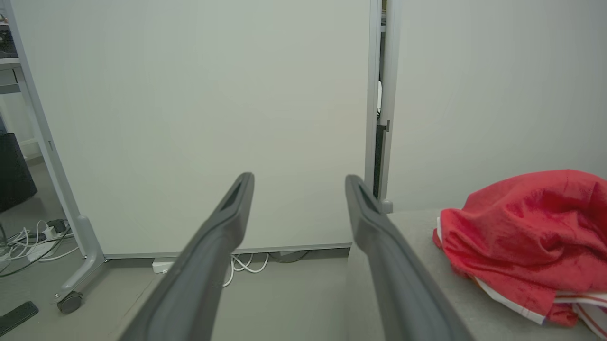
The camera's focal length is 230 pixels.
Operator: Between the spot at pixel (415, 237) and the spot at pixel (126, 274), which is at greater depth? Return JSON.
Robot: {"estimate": "spot at pixel (126, 274)"}
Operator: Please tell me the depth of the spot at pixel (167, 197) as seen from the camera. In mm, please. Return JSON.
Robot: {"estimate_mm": 757}
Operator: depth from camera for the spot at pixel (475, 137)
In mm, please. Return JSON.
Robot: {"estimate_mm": 691}
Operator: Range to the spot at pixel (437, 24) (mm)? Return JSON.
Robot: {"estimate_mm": 587}
